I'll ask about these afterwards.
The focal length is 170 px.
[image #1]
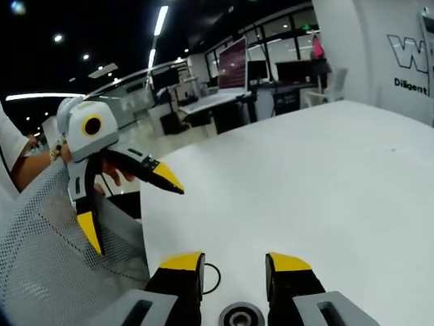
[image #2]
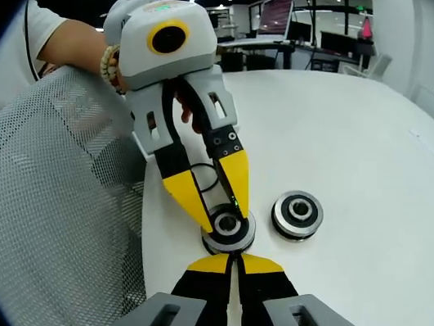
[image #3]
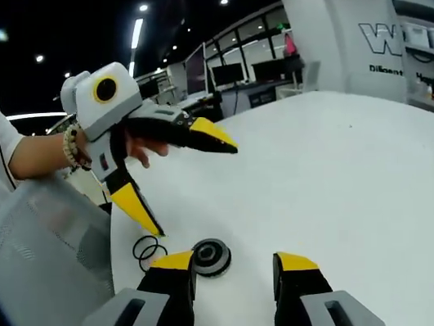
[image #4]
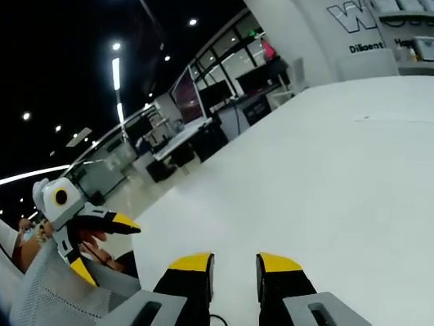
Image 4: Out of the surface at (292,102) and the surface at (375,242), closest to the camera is the surface at (375,242).
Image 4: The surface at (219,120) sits 77.7 centimetres from the camera.
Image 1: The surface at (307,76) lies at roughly 210.4 centimetres from the camera.
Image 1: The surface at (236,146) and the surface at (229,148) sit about 2.2 centimetres from each other.
